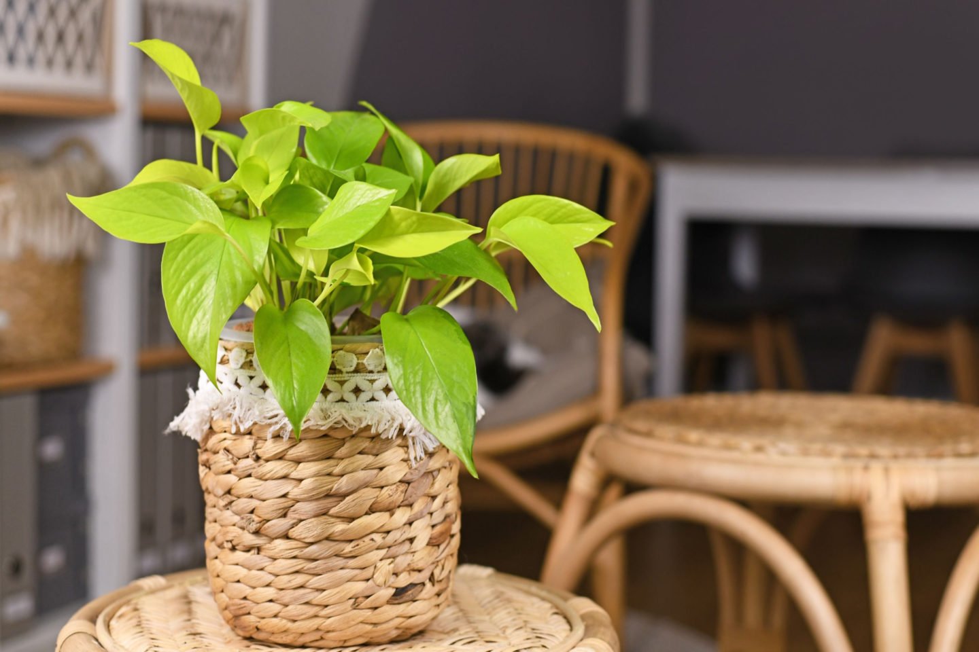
Which is farther out, the spot at pixel x=913, y=470 or the neon pothos plant at x=335, y=247? Return JSON.
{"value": "spot at pixel x=913, y=470"}

Which is farther out, the spot at pixel x=888, y=549 or the woven basket planter at x=324, y=513? Return JSON.
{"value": "spot at pixel x=888, y=549"}

Say the depth of the glossy green leaf at x=434, y=374. Answer in cm. Return JSON.
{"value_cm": 98.4}

